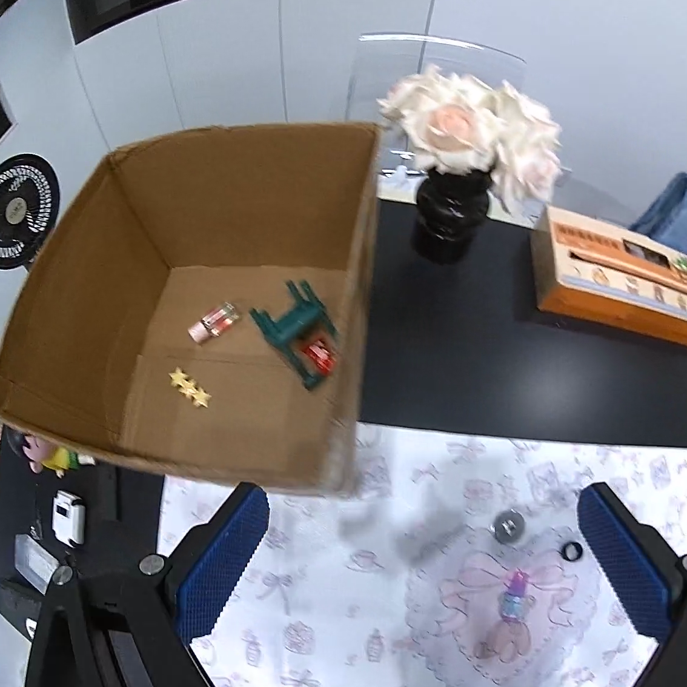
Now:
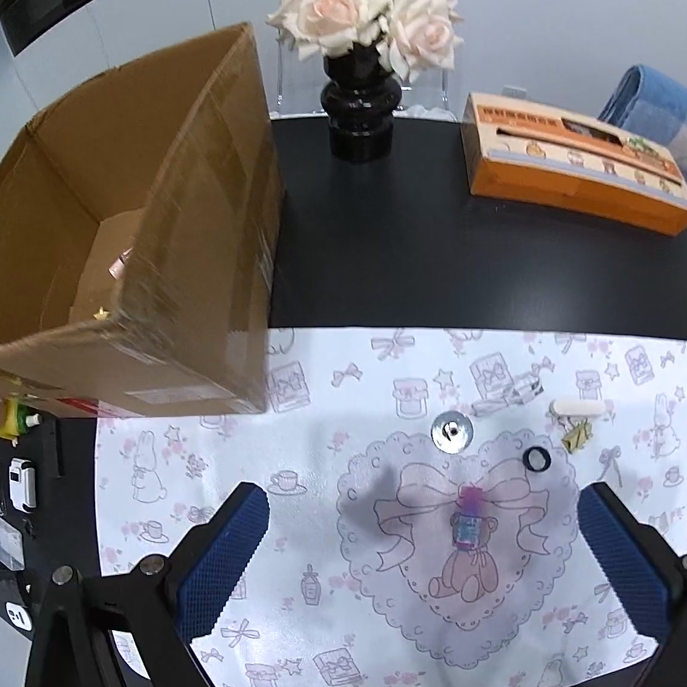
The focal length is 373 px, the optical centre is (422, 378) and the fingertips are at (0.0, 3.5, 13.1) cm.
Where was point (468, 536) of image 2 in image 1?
[511, 611]
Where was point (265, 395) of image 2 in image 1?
[349, 482]
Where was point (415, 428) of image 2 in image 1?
[479, 523]
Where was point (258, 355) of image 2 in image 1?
[346, 446]
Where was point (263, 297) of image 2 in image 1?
[355, 392]
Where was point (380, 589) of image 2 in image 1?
[435, 650]
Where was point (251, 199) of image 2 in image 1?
[354, 295]
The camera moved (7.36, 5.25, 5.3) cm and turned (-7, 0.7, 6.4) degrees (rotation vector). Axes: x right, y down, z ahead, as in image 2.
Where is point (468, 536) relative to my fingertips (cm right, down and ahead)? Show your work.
Match in image 1: (511, 611)
Lens distortion: too large to triangulate
Depth by eye ≈ 28.7 cm
Right of the camera ≈ 3.8 cm
Down from the camera ≈ 13.1 cm
Offset = (right, down, depth) − fingertips = (3.8, 13.1, 28.7) − (0.0, 3.5, 13.1) = (3.8, 9.6, 15.6) cm
Between the fingers? no
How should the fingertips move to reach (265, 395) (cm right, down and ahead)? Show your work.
Match in image 1: (349, 482)
Lens distortion: too large to triangulate
Depth by eye ≈ 30.7 cm
Right of the camera ≈ -13.7 cm
Down from the camera ≈ 1.5 cm
Offset = (right, down, depth) − fingertips = (-13.7, 1.5, 30.7) − (0.0, 3.5, 13.1) = (-13.7, -2.0, 17.6) cm
Between the fingers? no
